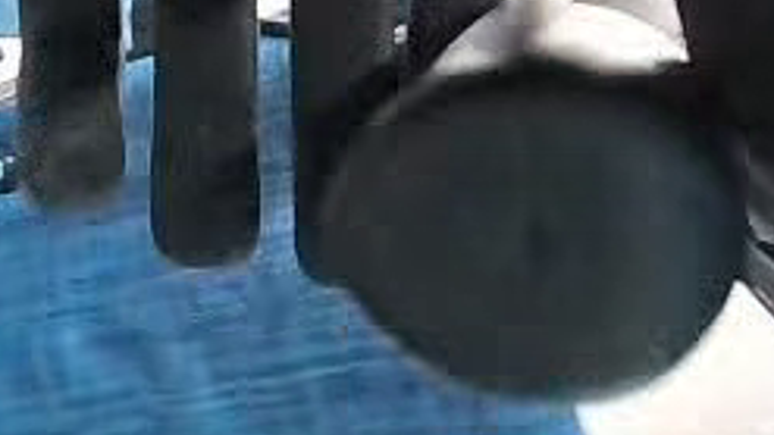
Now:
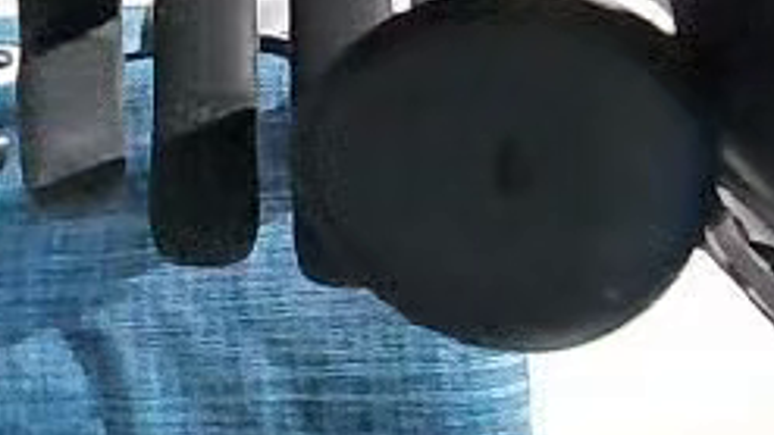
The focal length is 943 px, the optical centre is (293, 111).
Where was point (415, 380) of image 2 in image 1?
hidden
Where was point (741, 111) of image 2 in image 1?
on the gripper
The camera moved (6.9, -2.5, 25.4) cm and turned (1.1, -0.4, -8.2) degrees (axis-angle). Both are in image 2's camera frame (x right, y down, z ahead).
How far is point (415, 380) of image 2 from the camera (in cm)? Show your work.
In image 1: hidden, so can't triangulate
Depth ~ 17.9 cm
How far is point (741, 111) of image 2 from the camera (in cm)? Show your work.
In image 1: it moves with the camera, so can't triangulate
Depth ~ 7.3 cm
